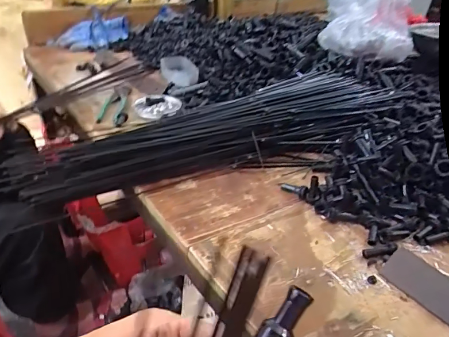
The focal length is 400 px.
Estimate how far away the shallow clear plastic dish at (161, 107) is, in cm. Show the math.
Endpoints: (134, 110), (182, 104)
Real size ≈ 9.7 cm
Size in the image = √((182 - 134)² + (110 - 104)²) = 48 px
Distance from the camera = focal length · real size / size in the image = 400 · 9.7 / 48 = 80.8 cm
